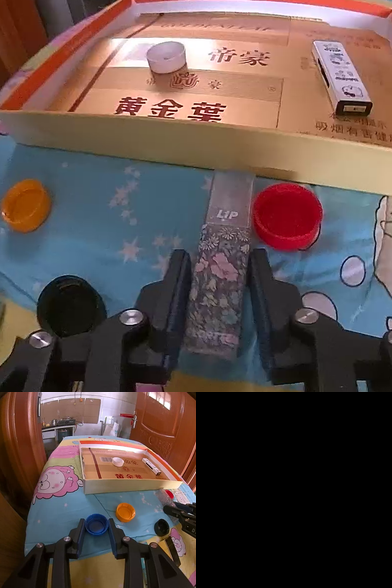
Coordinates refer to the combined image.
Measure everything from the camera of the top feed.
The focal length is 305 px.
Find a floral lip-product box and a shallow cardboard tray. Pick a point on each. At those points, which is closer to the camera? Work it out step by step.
Floral lip-product box: pixel (220, 277), depth: about 10.6 cm
Shallow cardboard tray: pixel (227, 149), depth: about 14.5 cm
Compare the depths: 10.6 < 14.5
Closer to the camera: floral lip-product box
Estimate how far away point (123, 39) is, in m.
0.264
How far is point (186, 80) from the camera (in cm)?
21.3
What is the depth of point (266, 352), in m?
0.073
